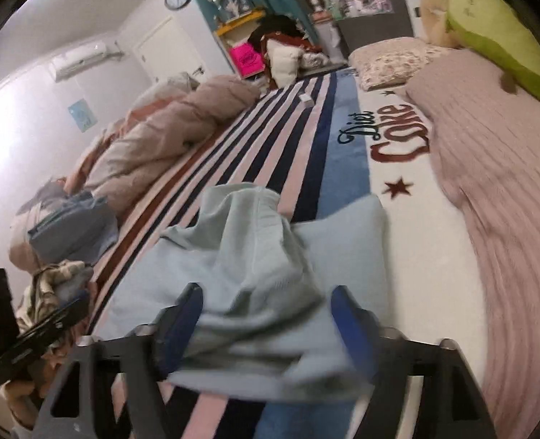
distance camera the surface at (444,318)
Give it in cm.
The camera is 11.4 cm from the surface at (444,318).
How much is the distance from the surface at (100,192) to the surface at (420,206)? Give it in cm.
Looks like 77.6 cm.
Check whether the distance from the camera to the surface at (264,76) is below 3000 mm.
Yes.
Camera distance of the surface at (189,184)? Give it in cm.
Somewhere near 51.8 cm.
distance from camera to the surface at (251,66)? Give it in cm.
The camera is 213.4 cm from the surface at (251,66).
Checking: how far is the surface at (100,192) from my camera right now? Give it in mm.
545 mm.
